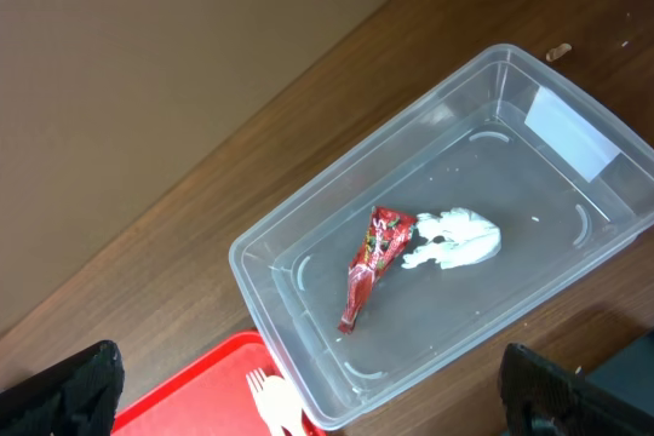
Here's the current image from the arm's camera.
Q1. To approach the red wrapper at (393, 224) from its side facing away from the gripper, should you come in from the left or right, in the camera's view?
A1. right

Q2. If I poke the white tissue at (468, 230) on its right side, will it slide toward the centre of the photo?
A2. yes

